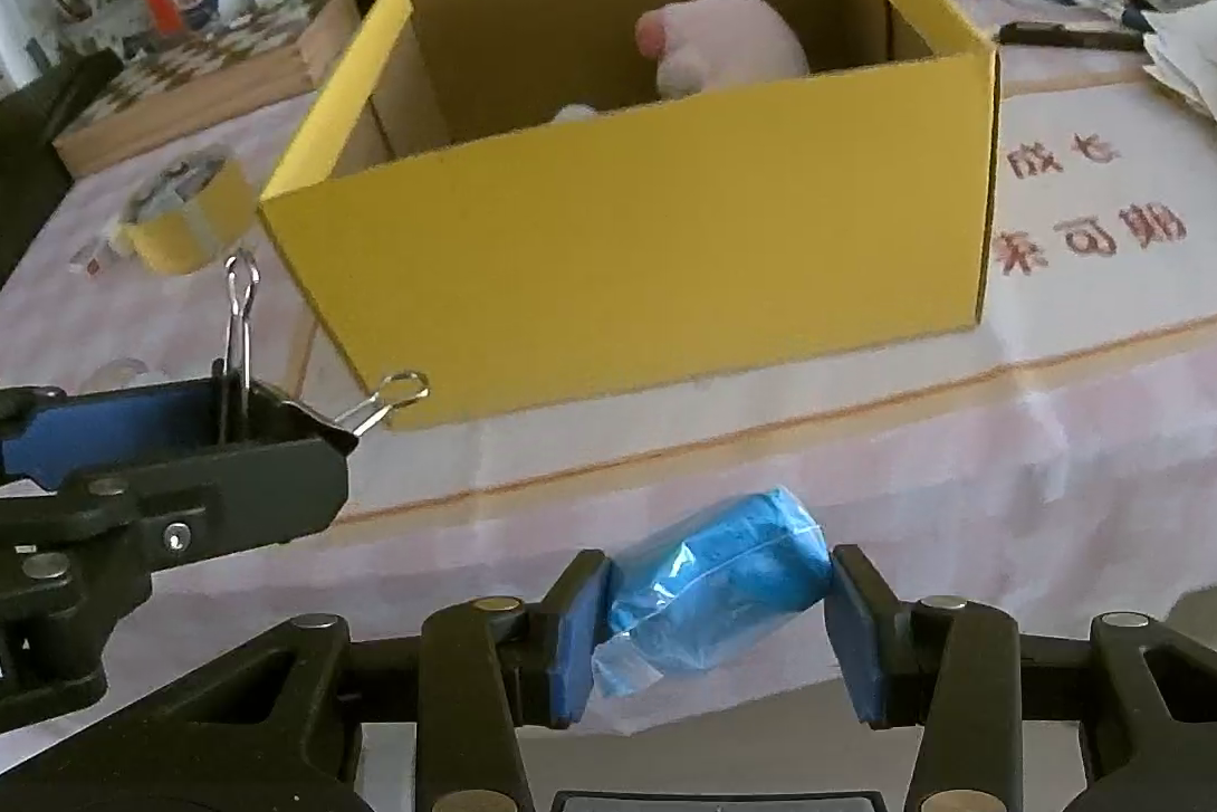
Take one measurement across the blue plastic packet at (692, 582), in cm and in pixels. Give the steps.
True size ~ 2.4 cm
Endpoints: (663, 530), (732, 654)
Size in the image = sqrt((732 - 663)**2 + (654 - 530)**2) = 142 px
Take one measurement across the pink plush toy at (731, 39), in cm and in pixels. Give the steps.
True size ~ 7.1 cm
Endpoints: (643, 56), (792, 29)
Size in the image = sqrt((792 - 643)**2 + (56 - 29)**2) = 151 px
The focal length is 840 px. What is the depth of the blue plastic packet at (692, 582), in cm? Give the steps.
Depth = focal length * true size / size in the image = 840 * 2.4 / 142 = 14.2 cm
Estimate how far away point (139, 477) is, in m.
0.103
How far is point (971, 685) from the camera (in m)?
0.078
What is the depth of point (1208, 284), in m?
0.312
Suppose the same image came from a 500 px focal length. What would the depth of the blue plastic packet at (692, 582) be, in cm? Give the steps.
Depth = focal length * true size / size in the image = 500 * 2.4 / 142 = 8.5 cm
